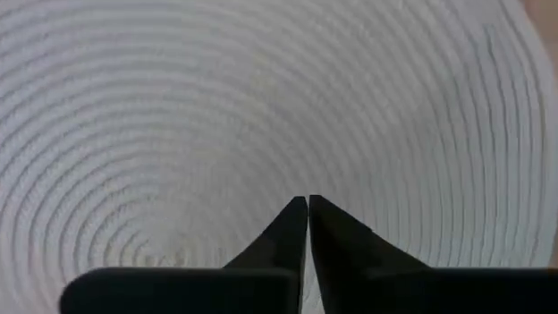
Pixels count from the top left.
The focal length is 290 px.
The camera sees the spot at pixel (x=553, y=51) at a depth of 12.3 centimetres.
Relative to the camera, the spot at pixel (x=13, y=123) sits at a depth of 10.6 centimetres.
Along the camera's viewing axis, the spot at pixel (x=55, y=273) is 11.9 centimetres out.
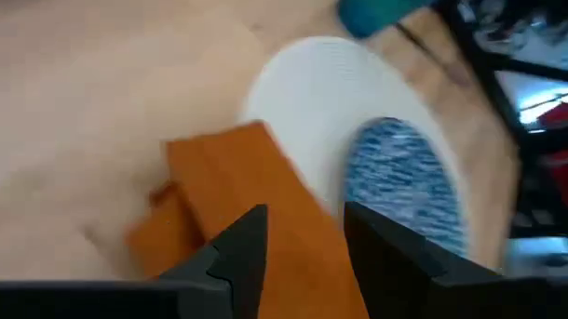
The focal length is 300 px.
The camera sees the spot at pixel (x=105, y=173) at a depth of 18.1 centimetres.
Relative to the camera, the spot at pixel (x=521, y=303) sits at a depth of 3.8 centimetres.
Along the camera's viewing axis, the spot at pixel (x=80, y=21) is 19.4 centimetres out.
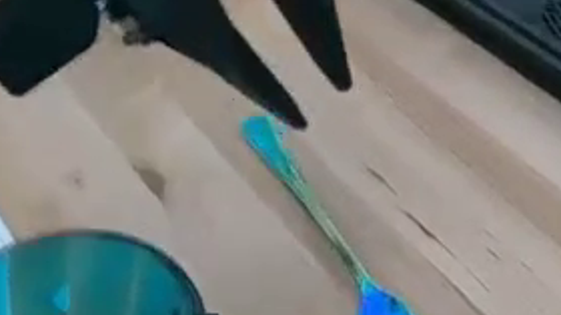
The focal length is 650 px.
The camera sees the spot at pixel (x=539, y=43) at a depth of 40.3 centimetres.
Relative to the camera, the spot at pixel (x=209, y=235) sits at a depth of 34.2 centimetres.
Along the camera's viewing axis, the spot at pixel (x=475, y=233) is 32.5 centimetres out.
